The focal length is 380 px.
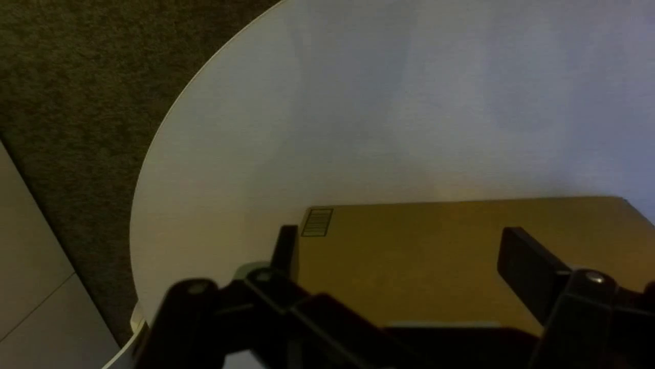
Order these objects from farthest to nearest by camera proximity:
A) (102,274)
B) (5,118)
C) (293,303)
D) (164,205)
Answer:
(102,274)
(5,118)
(164,205)
(293,303)

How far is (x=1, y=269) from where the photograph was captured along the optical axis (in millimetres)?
1656

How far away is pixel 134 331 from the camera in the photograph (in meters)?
1.051

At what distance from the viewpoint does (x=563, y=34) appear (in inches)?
17.40

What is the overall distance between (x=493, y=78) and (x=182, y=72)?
47.11 inches

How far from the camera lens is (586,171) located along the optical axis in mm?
513

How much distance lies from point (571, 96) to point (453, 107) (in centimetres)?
14.2

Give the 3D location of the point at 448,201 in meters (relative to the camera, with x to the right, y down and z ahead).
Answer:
(0.184, 0.023, 0.579)

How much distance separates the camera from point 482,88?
1.605ft

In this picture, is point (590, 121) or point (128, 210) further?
point (128, 210)

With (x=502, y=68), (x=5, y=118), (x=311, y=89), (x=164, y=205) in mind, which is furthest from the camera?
(x=5, y=118)

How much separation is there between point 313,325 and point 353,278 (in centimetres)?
38.0

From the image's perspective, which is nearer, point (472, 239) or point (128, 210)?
point (472, 239)

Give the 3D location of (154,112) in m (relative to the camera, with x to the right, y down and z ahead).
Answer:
(-0.688, -0.292, 1.481)

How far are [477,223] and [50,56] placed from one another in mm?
1676

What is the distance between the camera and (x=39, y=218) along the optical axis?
72.23 inches

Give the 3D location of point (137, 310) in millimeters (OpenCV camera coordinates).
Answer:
(-564, 366, 1107)

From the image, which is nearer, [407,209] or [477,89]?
[477,89]

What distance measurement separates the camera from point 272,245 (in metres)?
0.691

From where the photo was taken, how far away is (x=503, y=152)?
525 mm

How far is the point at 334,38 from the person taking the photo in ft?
1.619

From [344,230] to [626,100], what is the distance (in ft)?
1.287

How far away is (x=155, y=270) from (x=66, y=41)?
1.134 m
